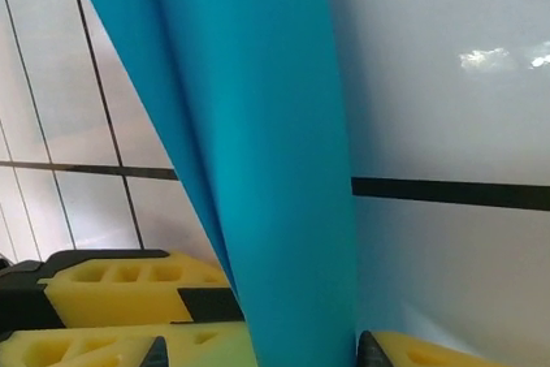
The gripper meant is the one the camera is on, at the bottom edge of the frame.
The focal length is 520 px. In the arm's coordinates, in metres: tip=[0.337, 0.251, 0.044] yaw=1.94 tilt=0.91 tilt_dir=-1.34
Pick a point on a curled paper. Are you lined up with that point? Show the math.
Curled paper: pixel (252, 113)
Spot straight below the gripper: (299, 340)
Error right in the image ~ -0.006 m
Error up in the image ~ 0.043 m
Image right, in the arm's axes = (cos(yaw), sin(yaw)) = (cos(1.94), sin(1.94)) = (-0.361, 0.933)
Image up, in the arm's axes = (-sin(yaw), cos(yaw)) = (-0.933, -0.361)
Move = error right * image right + error up * image up = -0.006 * (-0.361, 0.933) + 0.043 * (-0.933, -0.361) = (-0.038, -0.021) m
New position = tip + move = (0.337, 0.251) + (-0.038, -0.021) = (0.299, 0.230) m
Distance to move = sqrt((-0.038)**2 + (-0.021)**2) = 0.043 m
Lined up (within 0.02 m)? 0.043 >= 0.02, so no
